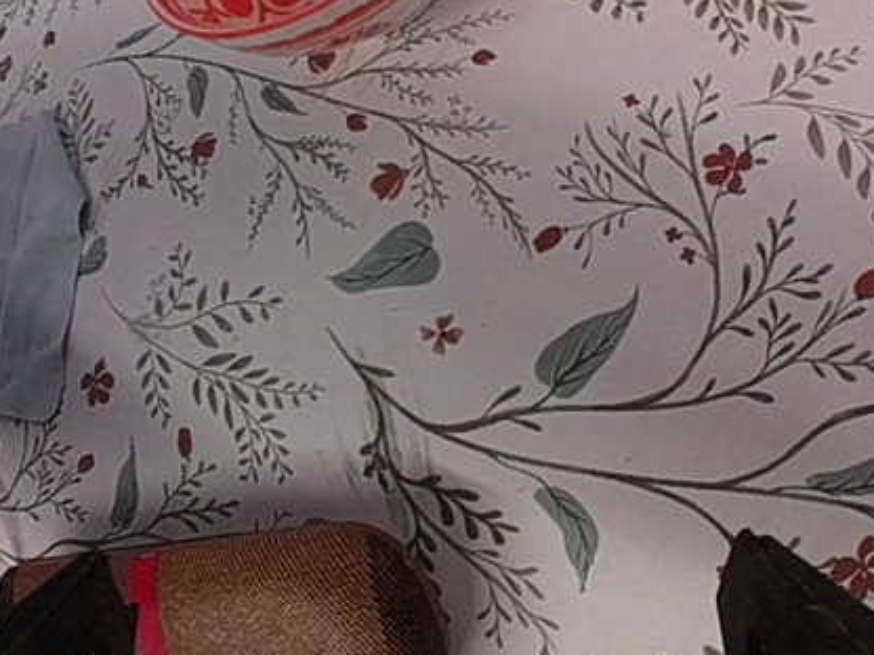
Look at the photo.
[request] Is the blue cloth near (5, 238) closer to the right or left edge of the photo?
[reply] left
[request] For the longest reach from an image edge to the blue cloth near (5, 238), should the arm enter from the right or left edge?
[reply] right
